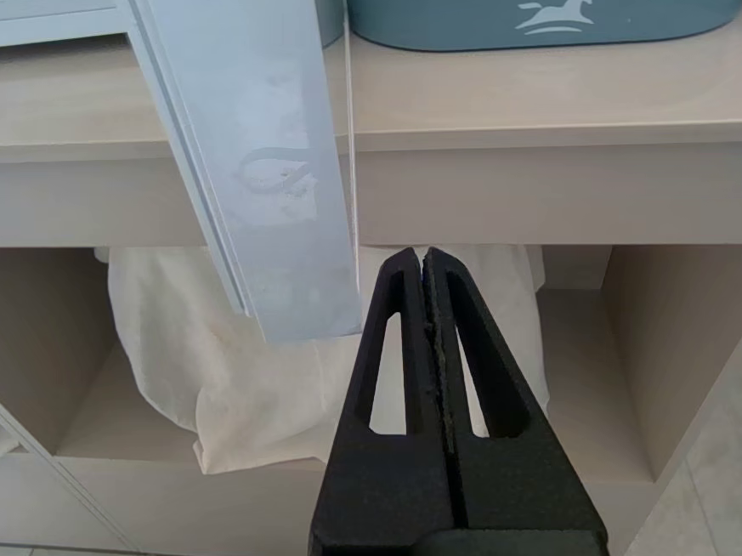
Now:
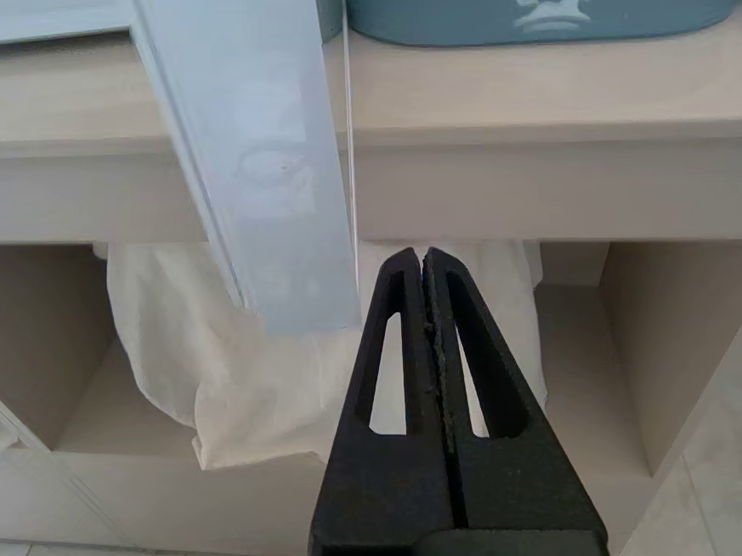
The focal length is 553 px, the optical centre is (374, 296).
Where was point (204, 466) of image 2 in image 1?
[205, 470]
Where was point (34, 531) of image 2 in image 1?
[35, 535]
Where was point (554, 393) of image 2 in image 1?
[557, 397]
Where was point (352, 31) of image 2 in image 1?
[353, 34]
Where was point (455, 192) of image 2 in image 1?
[457, 197]
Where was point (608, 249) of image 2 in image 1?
[610, 253]
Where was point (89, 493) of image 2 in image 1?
[90, 497]
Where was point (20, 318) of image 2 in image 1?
[21, 322]
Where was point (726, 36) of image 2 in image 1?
[729, 40]
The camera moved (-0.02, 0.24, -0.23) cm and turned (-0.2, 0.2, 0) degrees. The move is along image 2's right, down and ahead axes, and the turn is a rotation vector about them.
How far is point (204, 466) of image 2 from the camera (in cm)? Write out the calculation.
Match in image 1: (205, 470)
Lens distortion: small
Corrected for the turn = (205, 470) rotated by (0.2, -0.2, 0) degrees = (203, 468)
Disparity in y = 468 - 466 = 2 px, too small to triangulate
Estimated depth: about 73.4 cm
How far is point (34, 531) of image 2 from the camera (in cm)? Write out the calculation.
Match in image 1: (35, 535)
Lens distortion: small
Corrected for the turn = (35, 535) rotated by (0.2, -0.2, 0) degrees = (33, 533)
Disparity in y = 533 - 531 = 2 px, too small to triangulate
Estimated depth: about 103.8 cm
